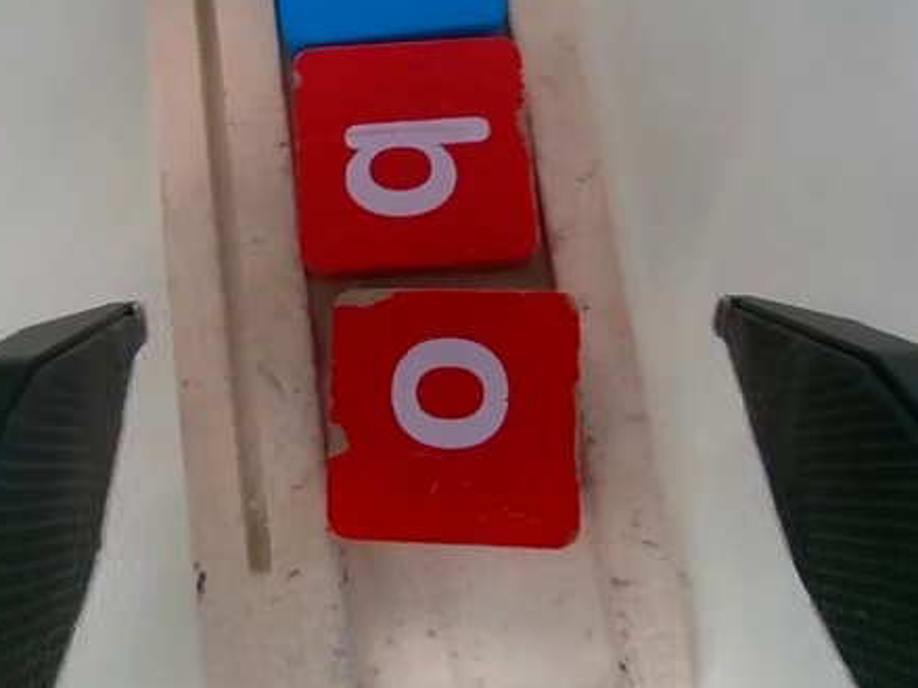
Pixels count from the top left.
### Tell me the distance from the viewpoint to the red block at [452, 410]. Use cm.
The depth is 9.8 cm.

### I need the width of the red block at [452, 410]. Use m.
I'd put it at 0.029 m.

